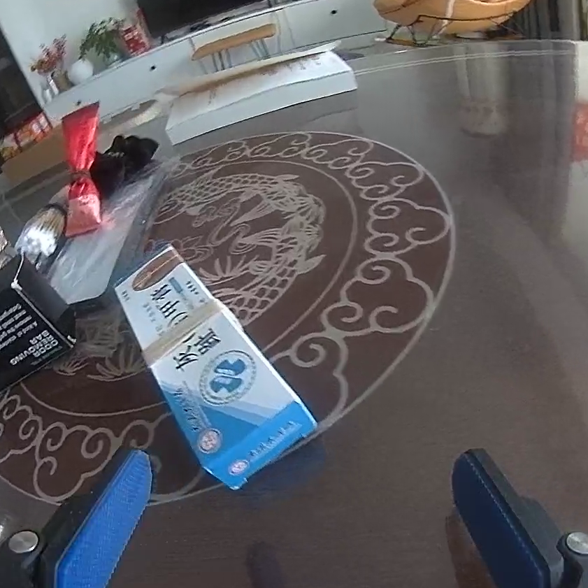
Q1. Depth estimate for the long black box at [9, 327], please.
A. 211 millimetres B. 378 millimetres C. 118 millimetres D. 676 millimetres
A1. A. 211 millimetres

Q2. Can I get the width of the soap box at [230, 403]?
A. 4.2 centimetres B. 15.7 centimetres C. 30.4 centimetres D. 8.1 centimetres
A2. A. 4.2 centimetres

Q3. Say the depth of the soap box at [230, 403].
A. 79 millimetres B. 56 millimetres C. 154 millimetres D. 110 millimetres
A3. C. 154 millimetres

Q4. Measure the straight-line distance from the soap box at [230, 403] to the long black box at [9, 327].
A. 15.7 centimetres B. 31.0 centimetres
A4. A. 15.7 centimetres

